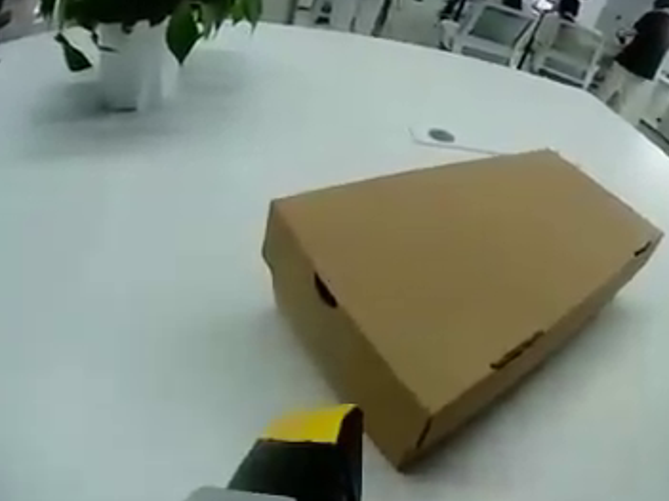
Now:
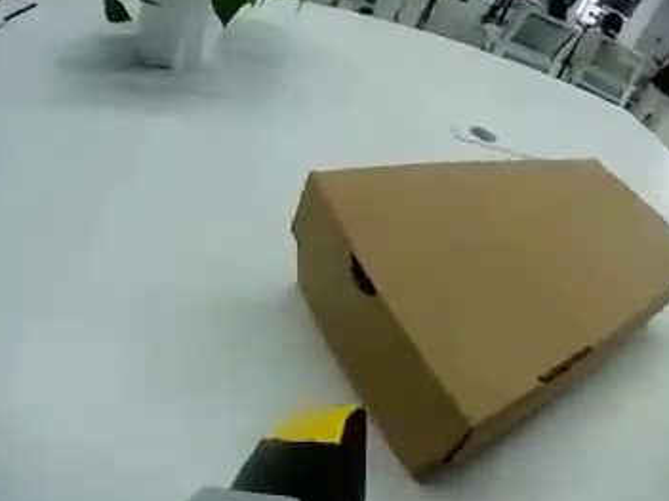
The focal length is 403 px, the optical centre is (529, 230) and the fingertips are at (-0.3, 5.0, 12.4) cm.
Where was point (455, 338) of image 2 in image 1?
[413, 335]
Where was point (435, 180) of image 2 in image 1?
[388, 191]
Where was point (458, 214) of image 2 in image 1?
[411, 221]
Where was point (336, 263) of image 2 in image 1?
[303, 282]
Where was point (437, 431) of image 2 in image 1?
[407, 424]
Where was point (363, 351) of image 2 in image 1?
[336, 356]
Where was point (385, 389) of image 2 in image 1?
[361, 388]
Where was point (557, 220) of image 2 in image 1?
[509, 215]
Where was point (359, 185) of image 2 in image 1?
[318, 207]
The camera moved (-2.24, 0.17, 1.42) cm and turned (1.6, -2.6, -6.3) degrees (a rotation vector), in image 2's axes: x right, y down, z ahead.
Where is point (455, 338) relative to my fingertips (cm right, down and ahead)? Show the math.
Same point in image 1: (413, 335)
Lens distortion: too large to triangulate
Depth by eye ≈ 16.1 cm
Right of the camera ≈ -3.1 cm
Down from the camera ≈ 4.5 cm
Offset = (right, down, depth) − fingertips = (-3.1, 4.5, 16.1) − (-0.3, 5.0, 12.4) = (-2.8, -0.5, 3.7) cm
Between the fingers? no
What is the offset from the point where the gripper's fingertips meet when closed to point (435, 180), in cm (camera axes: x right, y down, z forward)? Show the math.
Same point in image 1: (388, 191)
Lens distortion: too large to triangulate
Depth by eye ≈ 24.3 cm
Right of the camera ≈ -5.8 cm
Down from the camera ≈ -3.1 cm
Offset = (right, down, depth) − fingertips = (-5.8, -3.1, 24.3) − (-0.3, 5.0, 12.4) = (-5.5, -8.1, 11.9) cm
Between the fingers? no
